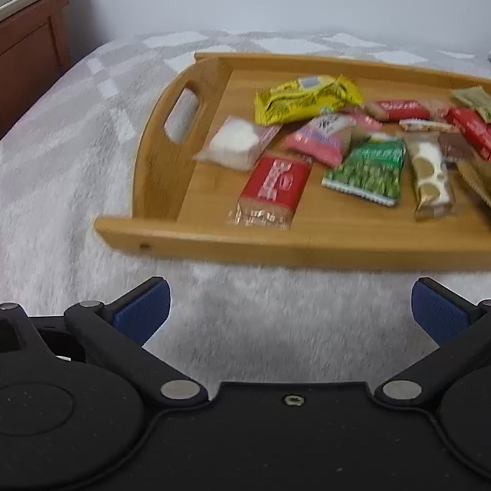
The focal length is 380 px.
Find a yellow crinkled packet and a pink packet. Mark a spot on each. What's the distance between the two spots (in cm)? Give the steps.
Yellow crinkled packet: pixel (303, 100), depth ≈ 28.4 cm
Pink packet: pixel (319, 136), depth ≈ 26.5 cm
Difference in the image plane ≈ 3.2 cm
Depth difference = 28.4 − 26.5 = 1.9 cm
Total distance = √(difference in the image plane² + depth difference²) = √(3.2² + 1.9²) = 3.7 cm
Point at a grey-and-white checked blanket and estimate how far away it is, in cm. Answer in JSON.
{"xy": [41, 224], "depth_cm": 23.5}
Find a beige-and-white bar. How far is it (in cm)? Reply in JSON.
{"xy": [430, 177], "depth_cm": 24.1}
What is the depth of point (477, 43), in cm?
60.6
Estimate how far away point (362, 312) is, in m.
0.199
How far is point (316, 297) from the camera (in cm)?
20.4
